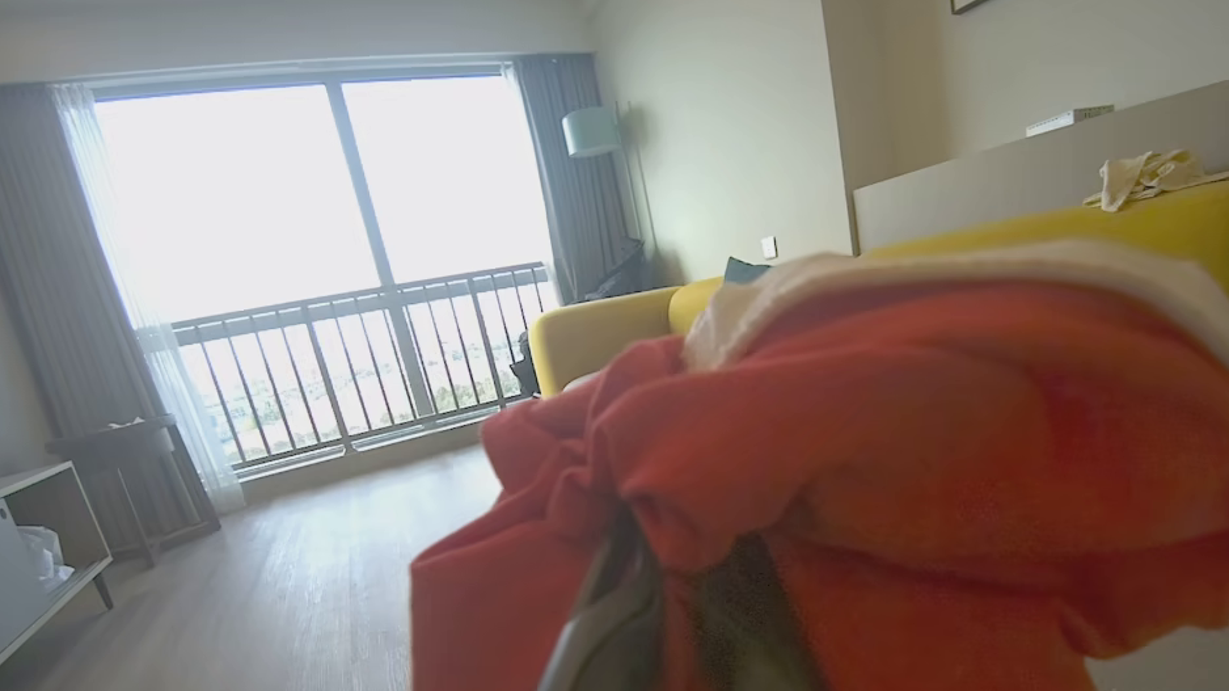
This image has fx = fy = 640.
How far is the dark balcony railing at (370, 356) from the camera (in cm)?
314.9
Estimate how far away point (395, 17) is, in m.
2.953
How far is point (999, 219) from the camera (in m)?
1.545
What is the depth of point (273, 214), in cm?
293.2
